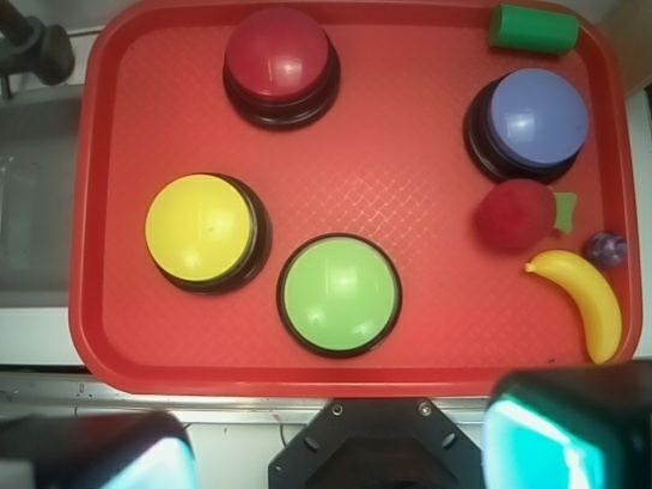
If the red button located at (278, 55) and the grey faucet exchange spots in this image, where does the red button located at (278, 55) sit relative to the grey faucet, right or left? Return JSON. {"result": "left"}
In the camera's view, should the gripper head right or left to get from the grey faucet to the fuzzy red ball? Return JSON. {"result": "right"}
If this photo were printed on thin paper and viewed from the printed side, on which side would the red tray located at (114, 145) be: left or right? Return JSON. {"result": "left"}
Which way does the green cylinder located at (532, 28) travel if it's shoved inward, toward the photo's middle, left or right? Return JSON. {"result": "left"}
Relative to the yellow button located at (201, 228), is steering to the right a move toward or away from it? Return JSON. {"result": "away from"}
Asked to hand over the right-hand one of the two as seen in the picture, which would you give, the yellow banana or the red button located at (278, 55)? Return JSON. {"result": "the yellow banana"}
